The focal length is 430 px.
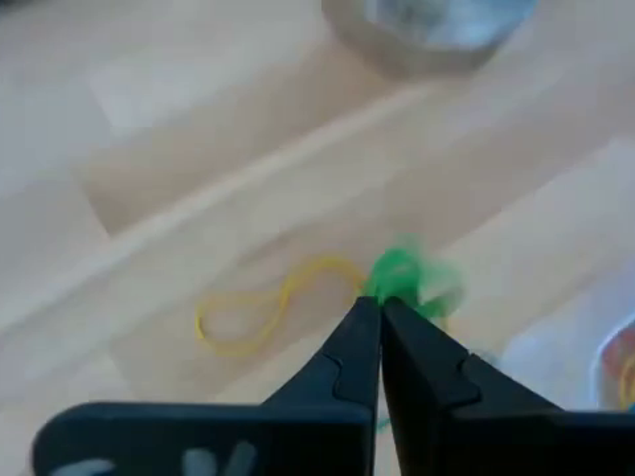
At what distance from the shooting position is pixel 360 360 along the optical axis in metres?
0.070

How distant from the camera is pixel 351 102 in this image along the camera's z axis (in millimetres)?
250

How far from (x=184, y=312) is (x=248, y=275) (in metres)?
0.036

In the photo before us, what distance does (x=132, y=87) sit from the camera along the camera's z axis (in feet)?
0.781

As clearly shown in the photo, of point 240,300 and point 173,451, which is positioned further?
point 240,300

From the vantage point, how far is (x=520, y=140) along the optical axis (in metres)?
0.256

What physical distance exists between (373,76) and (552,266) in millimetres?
152

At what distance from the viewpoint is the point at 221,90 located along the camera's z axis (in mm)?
243

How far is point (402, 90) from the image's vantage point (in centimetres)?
25.5

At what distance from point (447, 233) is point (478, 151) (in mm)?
55

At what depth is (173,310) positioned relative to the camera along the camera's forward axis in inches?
8.46

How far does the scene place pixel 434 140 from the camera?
0.250 meters

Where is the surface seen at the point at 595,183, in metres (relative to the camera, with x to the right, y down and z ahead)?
(0.169, -0.033, 0.255)

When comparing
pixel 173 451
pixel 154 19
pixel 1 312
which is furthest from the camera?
pixel 154 19

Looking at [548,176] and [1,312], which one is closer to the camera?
[1,312]

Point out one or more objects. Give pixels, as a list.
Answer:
- green band (412,280)
- yellow band (262,307)

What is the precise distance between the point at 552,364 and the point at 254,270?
16.7cm

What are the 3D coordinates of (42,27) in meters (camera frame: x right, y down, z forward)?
(-0.153, -0.118, 0.240)
